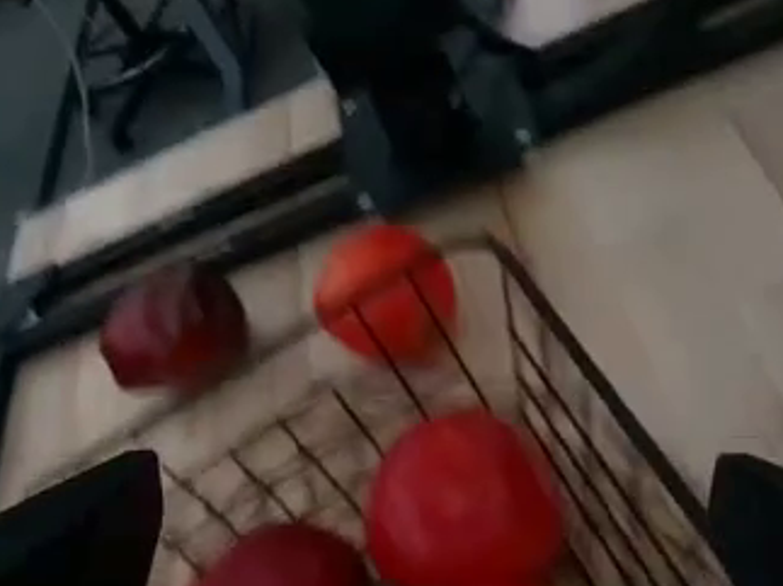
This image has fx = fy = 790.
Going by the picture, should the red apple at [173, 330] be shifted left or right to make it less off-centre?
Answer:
right
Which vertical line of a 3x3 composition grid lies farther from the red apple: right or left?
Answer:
right
